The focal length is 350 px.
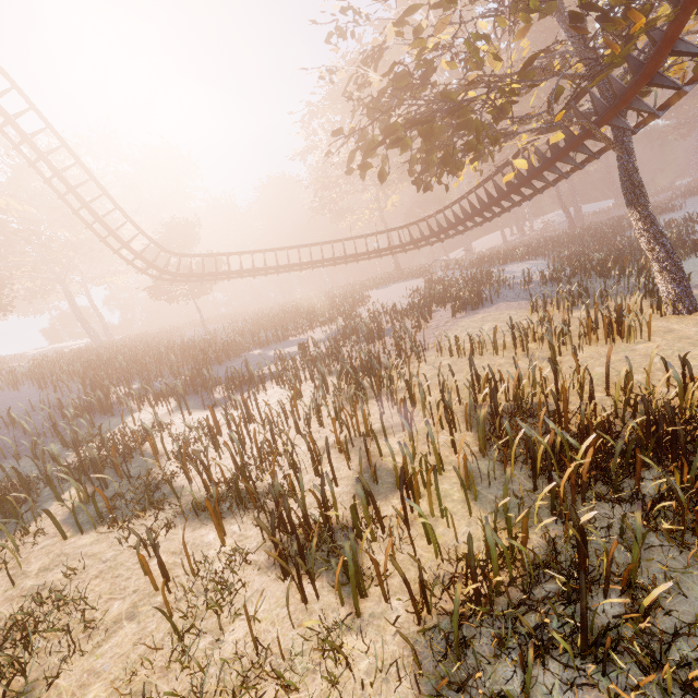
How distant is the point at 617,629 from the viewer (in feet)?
11.8

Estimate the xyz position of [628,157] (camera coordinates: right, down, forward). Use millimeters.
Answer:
(9237, -6320, 11523)

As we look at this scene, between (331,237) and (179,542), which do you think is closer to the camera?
(179,542)

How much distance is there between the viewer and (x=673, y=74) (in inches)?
518

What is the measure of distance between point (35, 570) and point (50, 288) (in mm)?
49804

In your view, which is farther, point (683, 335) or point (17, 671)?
point (683, 335)

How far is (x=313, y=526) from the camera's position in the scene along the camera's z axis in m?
6.25

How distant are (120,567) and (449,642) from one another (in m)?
5.82

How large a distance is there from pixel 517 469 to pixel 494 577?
102 inches

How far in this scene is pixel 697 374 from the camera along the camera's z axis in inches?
320

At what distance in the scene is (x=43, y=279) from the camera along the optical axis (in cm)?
4425

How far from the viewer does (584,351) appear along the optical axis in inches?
426

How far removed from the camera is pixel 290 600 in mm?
4953

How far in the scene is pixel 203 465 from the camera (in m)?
8.02

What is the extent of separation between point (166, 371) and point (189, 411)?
8.92 meters

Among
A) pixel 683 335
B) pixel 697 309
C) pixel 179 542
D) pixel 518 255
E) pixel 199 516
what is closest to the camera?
pixel 179 542

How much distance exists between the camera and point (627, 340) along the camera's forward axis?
35.0 ft

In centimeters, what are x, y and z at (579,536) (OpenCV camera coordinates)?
(264, 214, 400)

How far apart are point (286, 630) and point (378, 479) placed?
10.2ft

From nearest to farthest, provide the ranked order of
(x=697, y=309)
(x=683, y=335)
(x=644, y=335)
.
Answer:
(x=683, y=335) → (x=644, y=335) → (x=697, y=309)

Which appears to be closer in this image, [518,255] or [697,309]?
[697,309]

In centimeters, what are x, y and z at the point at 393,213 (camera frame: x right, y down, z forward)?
(872, -2682, 6894)

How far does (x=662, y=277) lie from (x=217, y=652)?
15.9 meters
